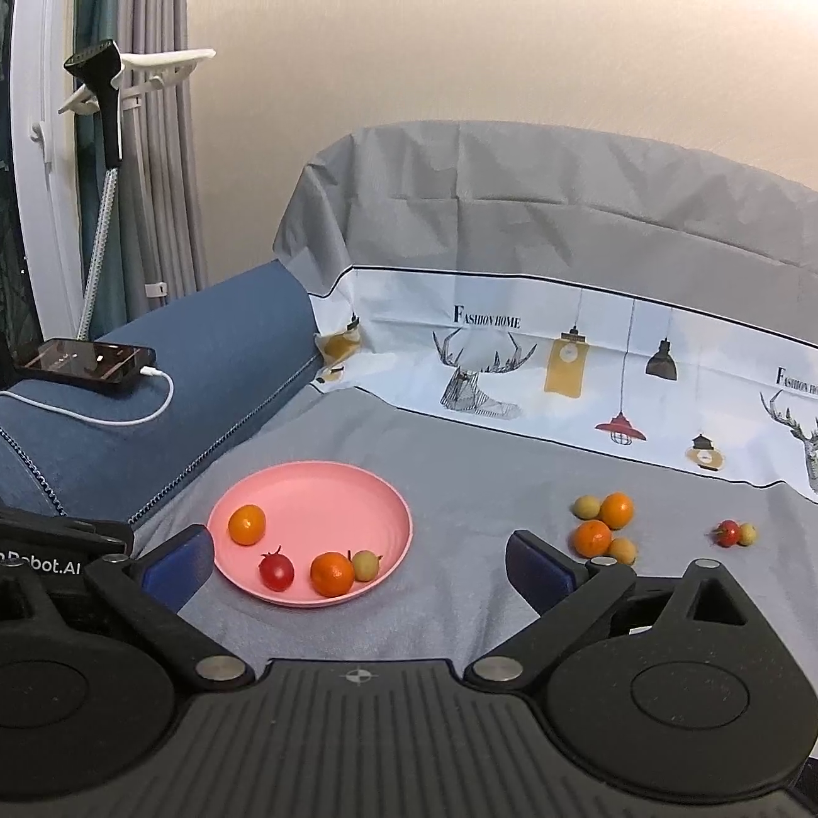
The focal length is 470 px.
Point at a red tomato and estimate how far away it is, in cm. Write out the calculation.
Location: (275, 566)
Endpoints: (268, 554), (286, 589)
Size in pixels = √((286 - 268)² + (589 - 554)²) = 39 px
Actual size ≈ 3.4 cm
Distance = focal length · actual size / size in pixels = 470 · 3.4 / 39 = 41.0 cm
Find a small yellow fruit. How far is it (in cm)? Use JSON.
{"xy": [586, 506], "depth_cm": 45.8}
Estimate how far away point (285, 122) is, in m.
0.879
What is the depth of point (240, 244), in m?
1.075
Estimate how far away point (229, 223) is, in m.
1.058
